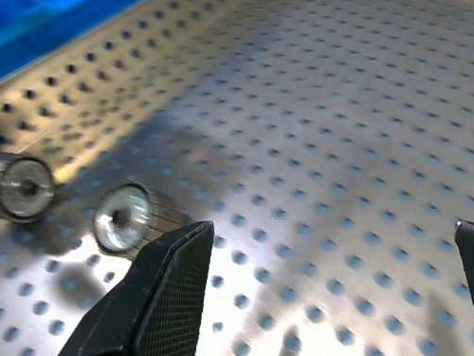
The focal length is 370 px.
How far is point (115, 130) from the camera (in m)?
0.243
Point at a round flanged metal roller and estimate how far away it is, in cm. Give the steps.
Position in the image: (24, 191)
Edge pixels: (23, 155), (23, 221)
Apparent size = 221 - 155 = 66 px
True size ≈ 3.5 cm
Distance from the camera = focal length · true size / apparent size = 370 · 3.5 / 66 = 19.6 cm
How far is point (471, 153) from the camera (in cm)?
20.2
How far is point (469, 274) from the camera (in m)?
0.097
